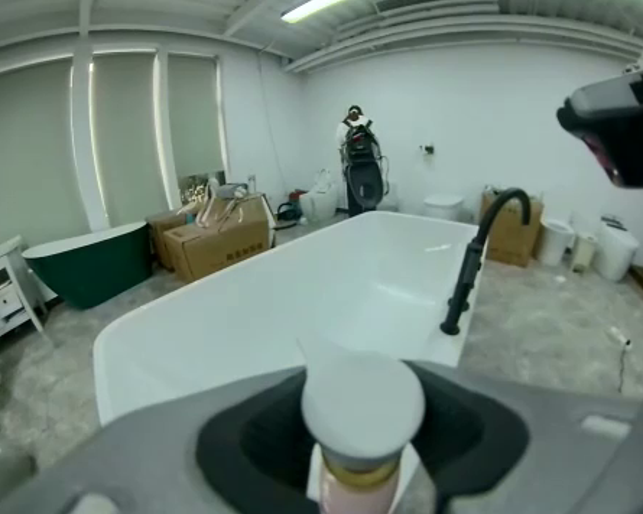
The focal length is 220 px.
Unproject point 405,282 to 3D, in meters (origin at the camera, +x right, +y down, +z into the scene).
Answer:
(0.515, 0.158, 1.277)

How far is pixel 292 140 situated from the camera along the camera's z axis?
352.6 cm

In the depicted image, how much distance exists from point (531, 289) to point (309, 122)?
13.207ft

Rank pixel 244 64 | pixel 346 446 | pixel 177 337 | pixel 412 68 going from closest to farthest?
pixel 346 446 < pixel 177 337 < pixel 412 68 < pixel 244 64

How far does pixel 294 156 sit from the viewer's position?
3637 mm

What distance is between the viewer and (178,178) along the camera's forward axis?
8.339ft

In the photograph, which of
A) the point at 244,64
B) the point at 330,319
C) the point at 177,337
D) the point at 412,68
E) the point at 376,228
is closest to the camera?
the point at 177,337

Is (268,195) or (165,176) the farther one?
(268,195)

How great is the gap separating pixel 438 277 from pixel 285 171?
320.8 centimetres

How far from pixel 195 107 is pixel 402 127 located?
2.80m

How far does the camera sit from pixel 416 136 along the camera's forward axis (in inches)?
100.84

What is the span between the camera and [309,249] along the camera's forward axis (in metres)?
0.99

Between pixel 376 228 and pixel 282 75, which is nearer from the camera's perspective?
pixel 376 228

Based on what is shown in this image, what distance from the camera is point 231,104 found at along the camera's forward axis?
8.779ft

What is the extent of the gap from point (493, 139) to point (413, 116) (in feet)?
3.56

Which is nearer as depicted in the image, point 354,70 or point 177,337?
point 177,337

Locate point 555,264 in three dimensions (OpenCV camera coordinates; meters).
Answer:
(2.392, 0.089, 1.506)

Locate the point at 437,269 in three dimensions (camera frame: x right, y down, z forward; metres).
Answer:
(0.659, 0.072, 1.140)

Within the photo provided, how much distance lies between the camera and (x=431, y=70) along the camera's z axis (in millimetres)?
2068

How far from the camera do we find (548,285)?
1.30 meters

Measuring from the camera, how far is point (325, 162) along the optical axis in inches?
144.96

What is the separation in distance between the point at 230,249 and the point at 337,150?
2.60 metres

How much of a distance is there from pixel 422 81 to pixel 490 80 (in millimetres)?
872
